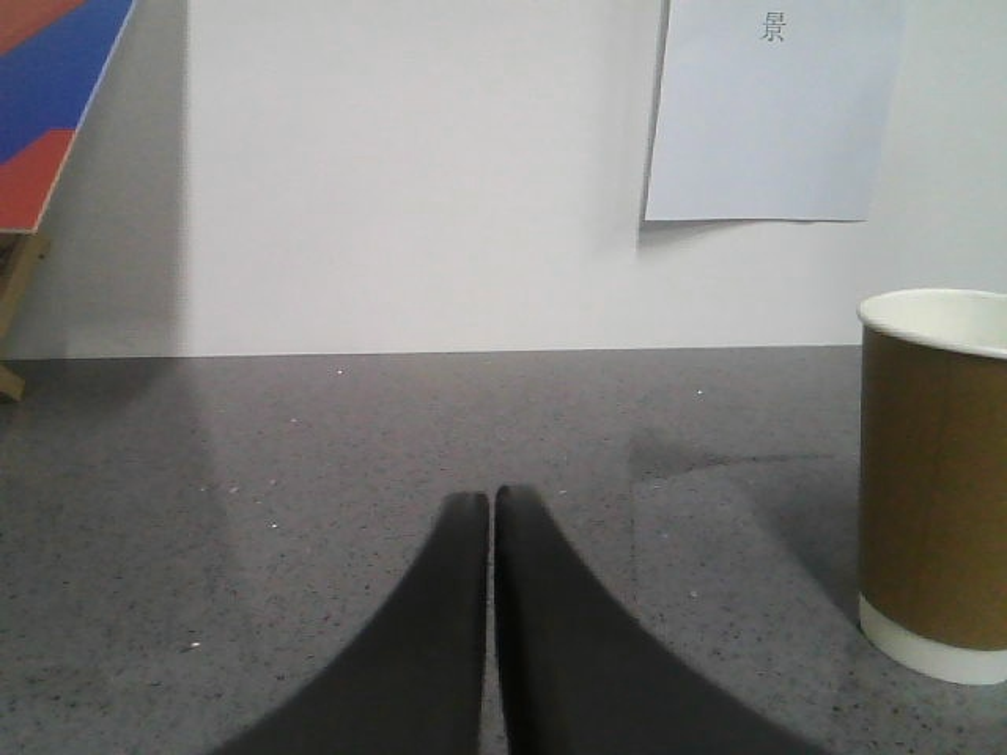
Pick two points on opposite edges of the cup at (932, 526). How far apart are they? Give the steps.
Physical size ≈ 15.1 cm
Endpoints: (932, 288), (932, 677)
Apparent size = 677 - 288 = 389 px
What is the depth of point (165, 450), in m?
0.49
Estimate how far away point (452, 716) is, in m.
0.06
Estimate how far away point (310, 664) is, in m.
0.30
